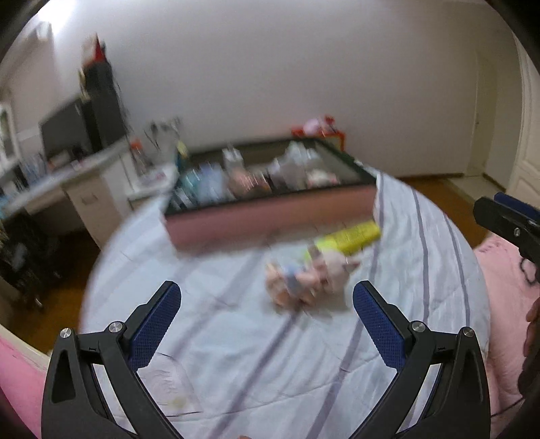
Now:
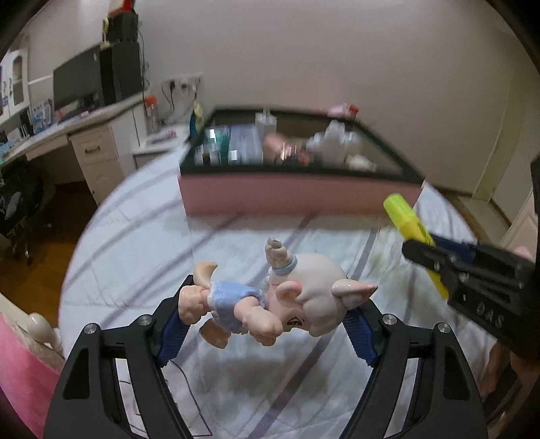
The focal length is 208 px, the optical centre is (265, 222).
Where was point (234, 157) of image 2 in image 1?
[205, 198]
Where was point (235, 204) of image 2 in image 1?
[212, 235]
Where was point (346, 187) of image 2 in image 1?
[301, 205]
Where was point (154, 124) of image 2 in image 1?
[142, 166]
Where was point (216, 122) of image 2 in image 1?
[190, 165]
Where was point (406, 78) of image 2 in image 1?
[373, 78]
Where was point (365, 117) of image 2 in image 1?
[340, 124]
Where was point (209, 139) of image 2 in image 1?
[184, 185]
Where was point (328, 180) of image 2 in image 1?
[282, 202]
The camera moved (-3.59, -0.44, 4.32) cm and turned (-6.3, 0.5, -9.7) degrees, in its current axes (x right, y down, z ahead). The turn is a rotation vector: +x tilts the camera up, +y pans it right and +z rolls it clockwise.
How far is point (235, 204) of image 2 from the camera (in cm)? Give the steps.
Same point in image 1: (212, 235)
Lens distortion: small
Without the rotation = (212, 235) rotated by (6.3, -0.5, 9.7) degrees = (210, 203)
Disparity in x = 210 − 235 = -25 px
Pixels from centre = 210 − 265 = -55 px
Depth = (focal length × move right − pixels from centre × move ahead) / disparity = (208 × (-3.59) − (-55) × 4.32) / (-25) = (-746.72 − (-237.6)) / (-25) = -509.12 / (-25) = 20.4 cm
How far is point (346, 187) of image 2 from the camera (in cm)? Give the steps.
Same point in image 1: (301, 205)
Lens distortion: too large to triangulate
Depth by eye ≈ 19.4 cm
